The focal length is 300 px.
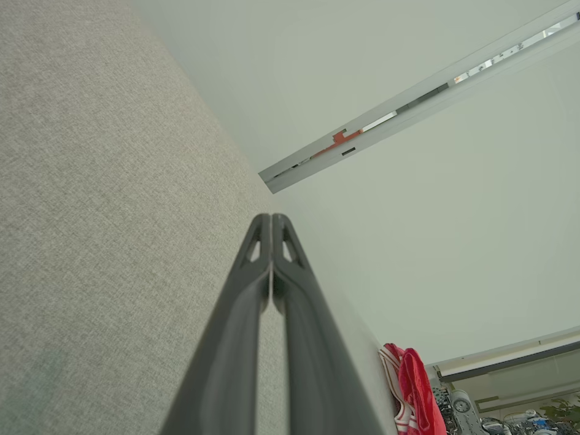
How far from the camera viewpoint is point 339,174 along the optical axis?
2.610ft

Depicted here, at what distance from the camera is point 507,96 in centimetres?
67.3

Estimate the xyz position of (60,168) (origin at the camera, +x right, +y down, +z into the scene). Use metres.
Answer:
(-0.144, -0.031, 0.170)

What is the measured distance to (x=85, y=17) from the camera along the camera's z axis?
0.250 m

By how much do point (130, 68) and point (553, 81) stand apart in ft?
2.694

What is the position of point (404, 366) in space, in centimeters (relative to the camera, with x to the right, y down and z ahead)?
(21.8, 28.5, 59.8)

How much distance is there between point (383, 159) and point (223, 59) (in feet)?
1.482

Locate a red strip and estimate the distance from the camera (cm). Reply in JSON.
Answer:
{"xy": [415, 397], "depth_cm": 55.3}

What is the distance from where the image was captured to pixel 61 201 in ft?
0.536

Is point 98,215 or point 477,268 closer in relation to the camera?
point 98,215

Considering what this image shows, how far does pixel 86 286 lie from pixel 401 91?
71.0 cm

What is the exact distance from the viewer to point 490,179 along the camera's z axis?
785 mm

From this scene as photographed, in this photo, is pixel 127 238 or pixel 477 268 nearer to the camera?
pixel 127 238

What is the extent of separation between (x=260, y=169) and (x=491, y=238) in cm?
67.3

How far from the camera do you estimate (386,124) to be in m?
0.722

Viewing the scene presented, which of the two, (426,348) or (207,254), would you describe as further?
(426,348)

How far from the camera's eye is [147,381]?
173 millimetres

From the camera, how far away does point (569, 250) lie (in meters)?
0.891
